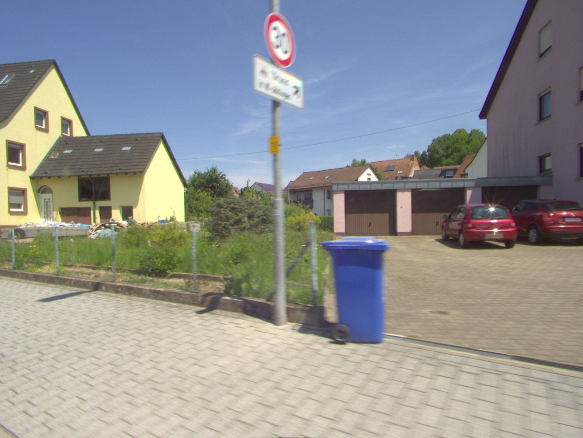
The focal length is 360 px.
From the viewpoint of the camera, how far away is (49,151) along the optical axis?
25314mm

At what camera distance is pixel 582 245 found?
40.2 feet

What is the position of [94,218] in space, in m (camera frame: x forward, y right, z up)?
(23.84, -13.22, 0.04)

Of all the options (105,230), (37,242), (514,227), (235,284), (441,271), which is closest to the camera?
(235,284)

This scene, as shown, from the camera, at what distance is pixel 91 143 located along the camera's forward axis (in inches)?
1009

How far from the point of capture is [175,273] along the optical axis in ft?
26.0

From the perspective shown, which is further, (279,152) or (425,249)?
(425,249)

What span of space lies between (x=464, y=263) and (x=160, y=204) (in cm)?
2115

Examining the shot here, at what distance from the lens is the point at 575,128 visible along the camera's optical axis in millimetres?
14586

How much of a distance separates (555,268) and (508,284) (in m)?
2.19

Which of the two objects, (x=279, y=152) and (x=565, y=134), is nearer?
(x=279, y=152)

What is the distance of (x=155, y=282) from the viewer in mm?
6801

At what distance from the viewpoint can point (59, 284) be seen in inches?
291

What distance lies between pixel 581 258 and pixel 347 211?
9754 mm

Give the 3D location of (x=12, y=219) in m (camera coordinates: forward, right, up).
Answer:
(22.34, -17.58, -0.02)

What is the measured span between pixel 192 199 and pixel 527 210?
4079 centimetres

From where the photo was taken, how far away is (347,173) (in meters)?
58.2

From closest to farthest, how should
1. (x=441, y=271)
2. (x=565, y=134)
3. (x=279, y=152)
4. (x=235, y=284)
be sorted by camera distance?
(x=279, y=152)
(x=235, y=284)
(x=441, y=271)
(x=565, y=134)

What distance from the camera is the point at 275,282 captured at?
205 inches

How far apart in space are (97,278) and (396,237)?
518 inches

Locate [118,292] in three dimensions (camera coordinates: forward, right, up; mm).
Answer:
(6361, -3108, -1275)

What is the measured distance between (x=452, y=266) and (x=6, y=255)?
1282 cm

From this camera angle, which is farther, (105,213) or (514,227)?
(105,213)
